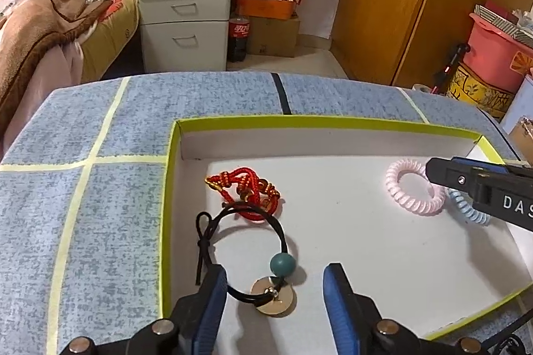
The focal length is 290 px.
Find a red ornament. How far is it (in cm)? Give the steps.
Pixel: (250, 186)
Edge pixels: (205, 182), (279, 194)
Apparent size = sqrt((279 - 205)^2 + (194 - 182)^2) = 75 px
Actual size ≈ 4.5 cm
Distance from the camera = focal length * actual size / apparent size = 290 * 4.5 / 75 = 17.4 cm
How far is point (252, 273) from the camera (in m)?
0.149
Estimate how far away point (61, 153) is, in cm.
18.3
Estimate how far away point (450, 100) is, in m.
0.328
